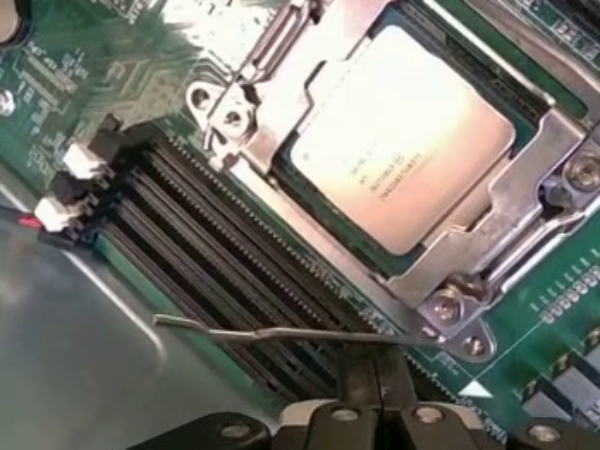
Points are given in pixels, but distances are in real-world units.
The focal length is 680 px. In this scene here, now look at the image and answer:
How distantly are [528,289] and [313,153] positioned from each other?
0.198 feet

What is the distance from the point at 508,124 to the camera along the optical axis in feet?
0.469

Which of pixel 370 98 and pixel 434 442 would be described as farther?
pixel 370 98

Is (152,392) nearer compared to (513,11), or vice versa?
(513,11)

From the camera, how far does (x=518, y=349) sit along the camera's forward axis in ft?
0.543

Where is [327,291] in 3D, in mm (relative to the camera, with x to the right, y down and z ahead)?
(7, 17, 179)

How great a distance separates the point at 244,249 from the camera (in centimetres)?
18.7

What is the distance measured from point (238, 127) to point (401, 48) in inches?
1.83

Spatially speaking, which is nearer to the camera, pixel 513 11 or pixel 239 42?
pixel 513 11

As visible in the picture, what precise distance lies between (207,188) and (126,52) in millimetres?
43

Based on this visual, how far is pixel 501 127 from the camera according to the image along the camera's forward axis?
144 mm

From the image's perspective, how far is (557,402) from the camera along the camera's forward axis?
15.9 cm

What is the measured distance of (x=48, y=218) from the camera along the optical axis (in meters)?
0.188

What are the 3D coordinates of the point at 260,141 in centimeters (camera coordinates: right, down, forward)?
(-1.0, -2.1, 16.7)

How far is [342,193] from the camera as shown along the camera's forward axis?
0.530 ft

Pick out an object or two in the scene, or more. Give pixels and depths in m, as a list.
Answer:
- metal-framed socket [576,169]: 0.142 m
- cpu [394,141]: 0.153 m

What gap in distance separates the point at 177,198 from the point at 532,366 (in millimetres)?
102

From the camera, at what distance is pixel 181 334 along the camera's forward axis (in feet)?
0.667
